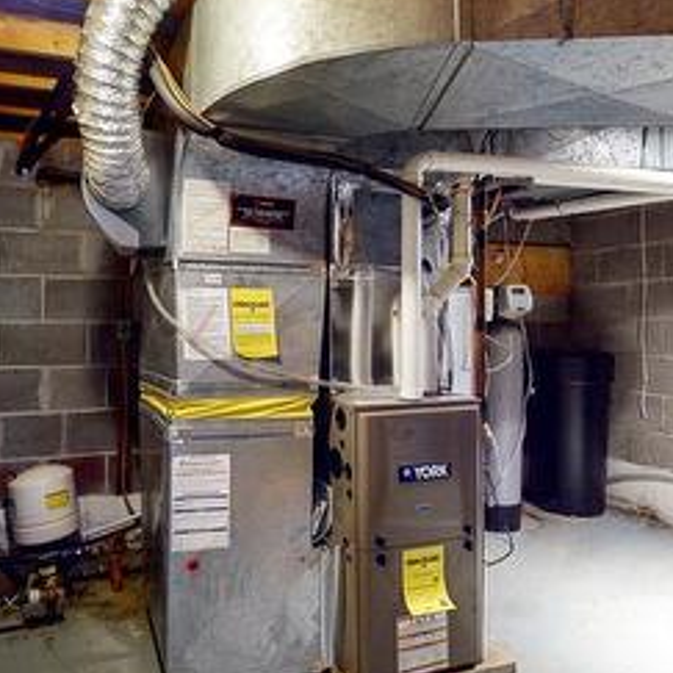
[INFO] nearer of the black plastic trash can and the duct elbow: the duct elbow
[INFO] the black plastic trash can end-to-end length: 0.79 metres
